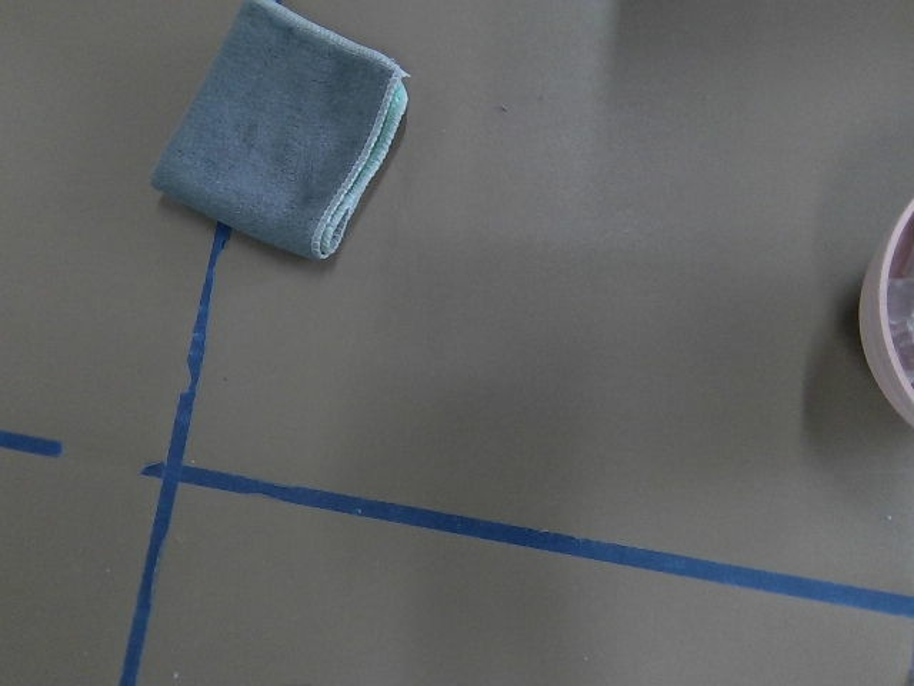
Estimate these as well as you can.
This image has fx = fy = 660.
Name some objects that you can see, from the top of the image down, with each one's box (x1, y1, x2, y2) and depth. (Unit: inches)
1. folded blue cloth: [153, 0, 407, 259], 15.0 in
2. pink bowl: [858, 202, 914, 426], 10.9 in

